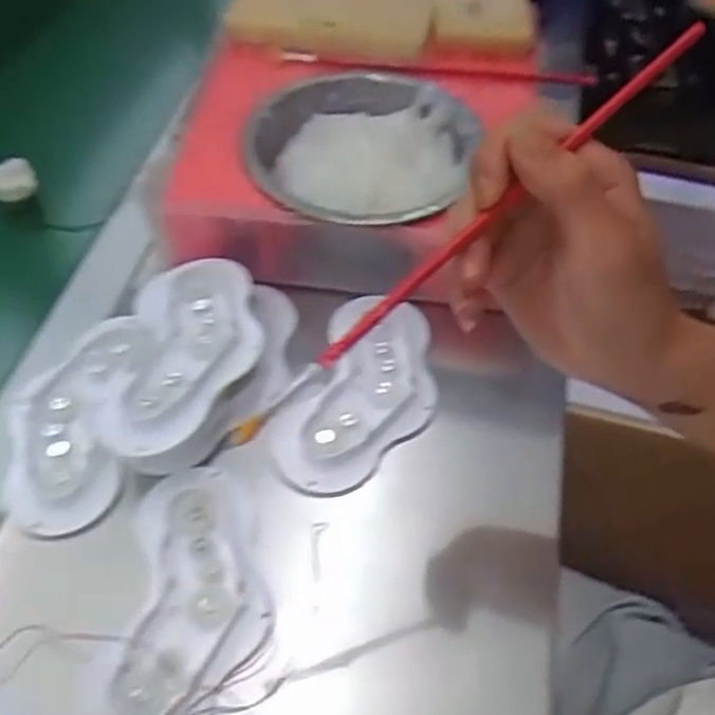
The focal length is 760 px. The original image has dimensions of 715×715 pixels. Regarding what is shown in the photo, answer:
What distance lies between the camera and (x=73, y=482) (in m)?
0.418

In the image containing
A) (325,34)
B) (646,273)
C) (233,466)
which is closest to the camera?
(646,273)

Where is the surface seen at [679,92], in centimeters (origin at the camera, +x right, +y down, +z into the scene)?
(44.7, -36.8, 105.9)

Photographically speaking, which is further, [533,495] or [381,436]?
[533,495]

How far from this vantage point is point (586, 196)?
11.06 inches

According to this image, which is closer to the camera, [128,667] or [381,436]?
[128,667]

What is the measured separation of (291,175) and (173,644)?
1.019ft

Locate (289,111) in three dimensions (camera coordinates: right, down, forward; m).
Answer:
(-0.049, -0.177, 0.547)

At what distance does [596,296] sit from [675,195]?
2.214ft

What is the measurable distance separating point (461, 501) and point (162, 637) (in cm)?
26.8

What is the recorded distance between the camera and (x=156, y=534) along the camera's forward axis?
1.314 feet

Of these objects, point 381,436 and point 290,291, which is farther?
point 290,291

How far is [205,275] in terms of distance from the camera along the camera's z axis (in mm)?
479

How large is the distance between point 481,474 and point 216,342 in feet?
0.781

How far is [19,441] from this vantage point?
1.425 ft

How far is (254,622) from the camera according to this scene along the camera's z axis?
14.89 inches

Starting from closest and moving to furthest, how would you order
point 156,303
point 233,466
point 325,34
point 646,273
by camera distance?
point 646,273 < point 233,466 < point 156,303 < point 325,34

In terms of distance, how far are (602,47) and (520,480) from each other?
71.7cm

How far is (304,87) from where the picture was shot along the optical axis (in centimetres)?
55.5

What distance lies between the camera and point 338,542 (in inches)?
21.01

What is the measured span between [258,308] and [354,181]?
12.1cm

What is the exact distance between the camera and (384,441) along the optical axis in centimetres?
44.5

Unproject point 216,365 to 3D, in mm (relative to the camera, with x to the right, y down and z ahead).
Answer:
(-78, 4, 423)
